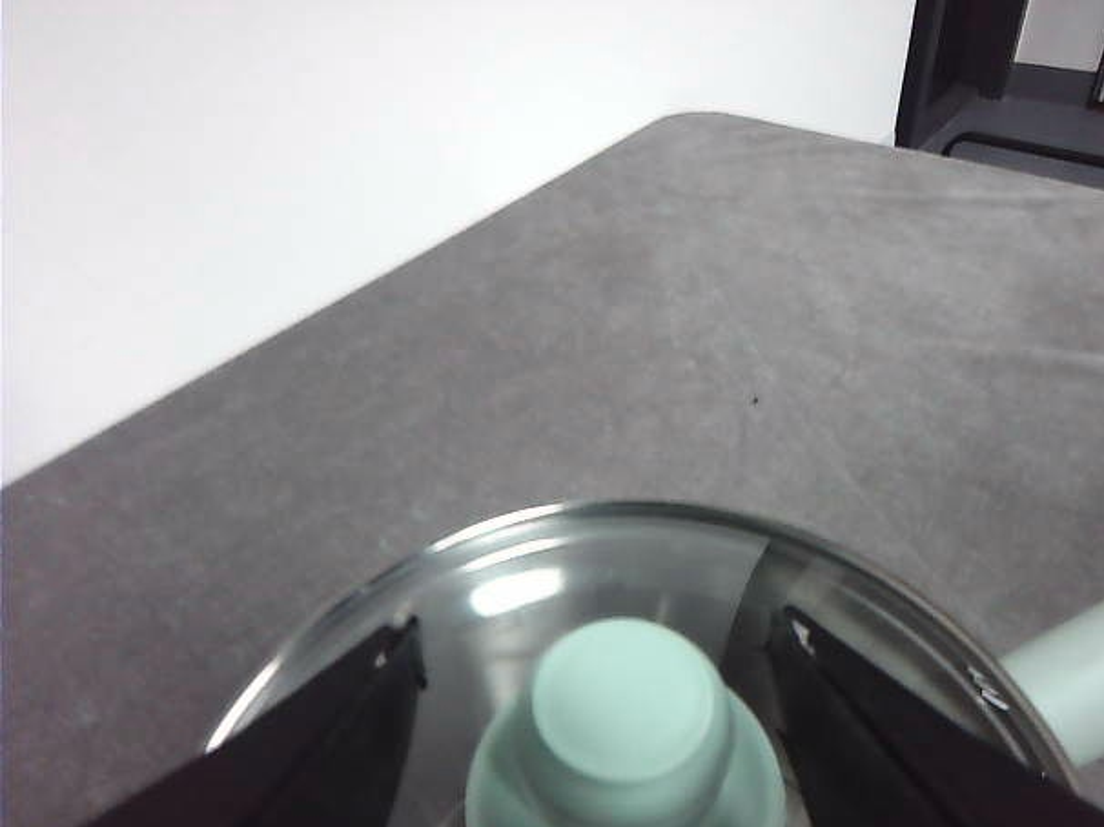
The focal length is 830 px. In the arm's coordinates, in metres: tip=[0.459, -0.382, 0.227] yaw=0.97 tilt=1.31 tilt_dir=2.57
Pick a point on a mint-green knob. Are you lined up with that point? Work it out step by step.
Mint-green knob: pixel (625, 764)
Where the gripper would land if lowered vertically: (604, 646)
Offset right in the image ≈ 0.002 m
Offset up in the image ≈ -0.017 m
Image right, in the arm's axes = (cos(yaw), sin(yaw)) = (cos(0.97), sin(0.97)) = (0.565, 0.825)
Image up, in the arm's axes = (-sin(yaw), cos(yaw)) = (-0.825, 0.565)
Move = offset right · image right + offset up · image up = 0.002 · (0.565, 0.825) + (-0.017) · (-0.825, 0.565) = (0.015, -0.008) m
Goal = tip + move = (0.459, -0.382) + (0.015, -0.008) = (0.474, -0.390) m
Length of the move = √(0.015² + (-0.008)²) = 0.017 m
Lined up (within 0.02 m)? 0.017 < 0.02, so yes
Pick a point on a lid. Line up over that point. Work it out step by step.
Lid: pixel (507, 583)
Where the gripper would land if lowered vertically: (604, 646)
Offset right in the image ≈ -0.028 m
Offset up in the image ≈ 0.061 m
Image right, in the arm's axes = (cos(yaw), sin(yaw)) = (cos(0.97), sin(0.97)) = (0.565, 0.825)
Image up, in the arm's axes = (-sin(yaw), cos(yaw)) = (-0.825, 0.565)
Move = offset right · image right + offset up · image up = -0.028 · (0.565, 0.825) + 0.061 · (-0.825, 0.565) = (-0.066, 0.011) m
Goal = tip + move = (0.459, -0.382) + (-0.066, 0.011) = (0.393, -0.371) m
Length of the move = √((-0.066)² + 0.011²) = 0.067 m
Already lined up (within 0.02 m)? 0.067 ≥ 0.02, so no
